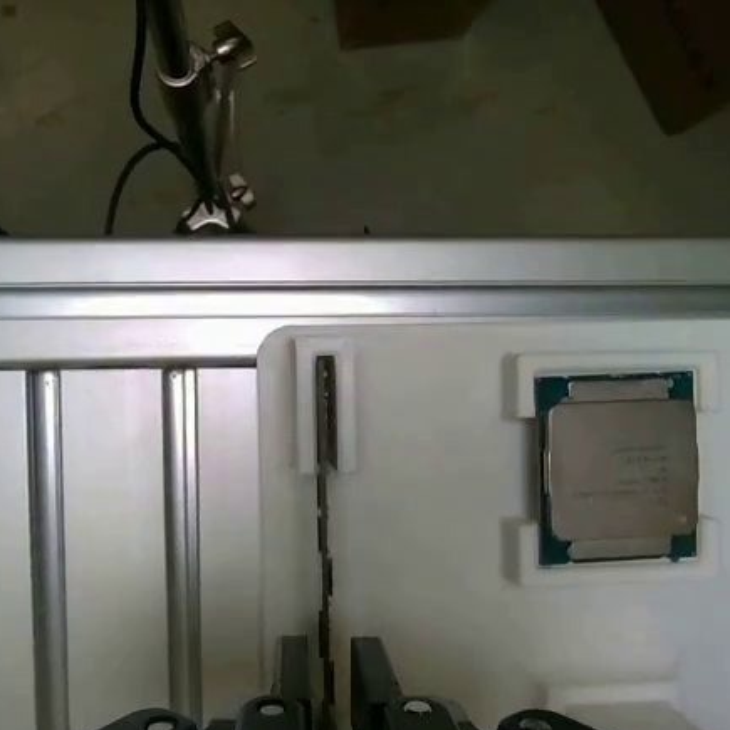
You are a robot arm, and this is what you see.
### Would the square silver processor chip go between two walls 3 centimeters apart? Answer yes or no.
No.

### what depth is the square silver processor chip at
The camera is 17.9 centimeters from the square silver processor chip.

